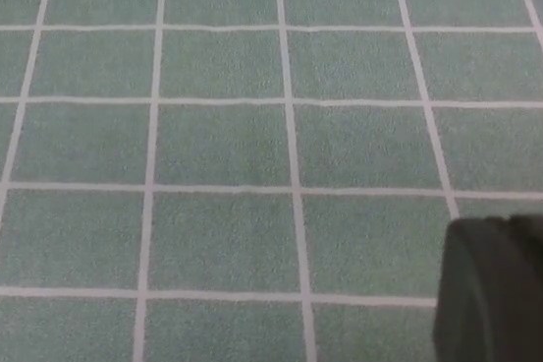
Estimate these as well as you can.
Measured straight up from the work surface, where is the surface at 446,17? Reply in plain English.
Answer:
Measured up from the work surface, the surface at 446,17 is at 0.0 centimetres.
